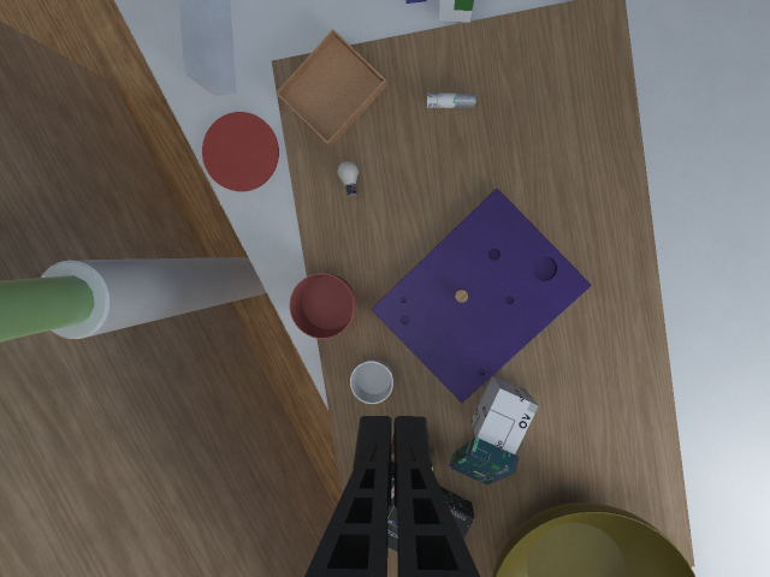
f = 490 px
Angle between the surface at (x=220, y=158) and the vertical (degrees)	90°
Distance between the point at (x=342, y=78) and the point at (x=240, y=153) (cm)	13.8 cm
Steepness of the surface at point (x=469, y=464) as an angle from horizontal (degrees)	53°
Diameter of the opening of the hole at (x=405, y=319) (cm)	1.0 cm
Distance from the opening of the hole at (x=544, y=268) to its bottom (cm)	0.7 cm
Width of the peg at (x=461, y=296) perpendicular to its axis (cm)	1.3 cm
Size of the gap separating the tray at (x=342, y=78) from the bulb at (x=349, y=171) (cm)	2.4 cm
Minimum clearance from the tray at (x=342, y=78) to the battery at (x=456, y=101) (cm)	4.5 cm
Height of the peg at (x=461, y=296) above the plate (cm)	1.1 cm
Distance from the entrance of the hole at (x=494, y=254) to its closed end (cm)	0.8 cm
